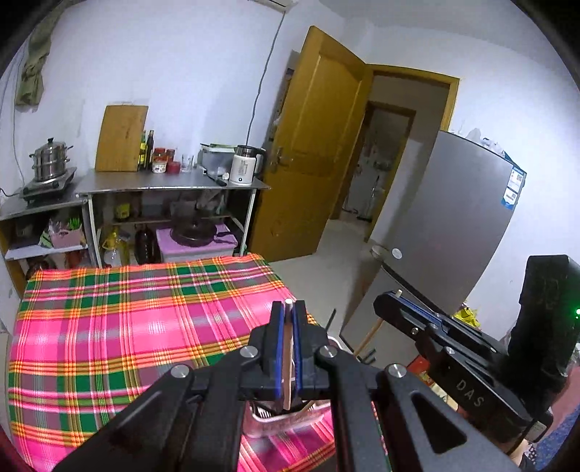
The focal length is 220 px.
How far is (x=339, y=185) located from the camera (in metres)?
1.992

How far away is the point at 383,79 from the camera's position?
2.318 m

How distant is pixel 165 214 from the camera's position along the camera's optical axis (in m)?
1.388

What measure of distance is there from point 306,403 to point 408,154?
2.930 m

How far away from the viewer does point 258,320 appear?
0.486 metres

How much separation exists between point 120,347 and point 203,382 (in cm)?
39.6

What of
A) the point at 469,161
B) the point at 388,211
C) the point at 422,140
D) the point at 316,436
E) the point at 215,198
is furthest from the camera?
the point at 388,211

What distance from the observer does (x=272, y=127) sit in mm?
1637

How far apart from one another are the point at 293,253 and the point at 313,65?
1.628 metres

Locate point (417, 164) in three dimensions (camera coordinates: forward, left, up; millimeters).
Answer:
(2256, -1600, 1042)

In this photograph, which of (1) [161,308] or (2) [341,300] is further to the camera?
(2) [341,300]

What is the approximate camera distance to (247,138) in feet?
5.191

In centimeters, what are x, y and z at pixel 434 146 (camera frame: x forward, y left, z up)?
(80.0, -69.8, 48.9)

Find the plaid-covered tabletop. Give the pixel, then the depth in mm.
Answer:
(108, 326), 327 mm

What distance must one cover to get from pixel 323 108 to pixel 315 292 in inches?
56.46

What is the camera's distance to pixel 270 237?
1.803m

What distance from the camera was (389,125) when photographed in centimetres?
277.8

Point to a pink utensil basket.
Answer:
(275, 424)

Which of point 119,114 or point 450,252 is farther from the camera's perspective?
point 119,114
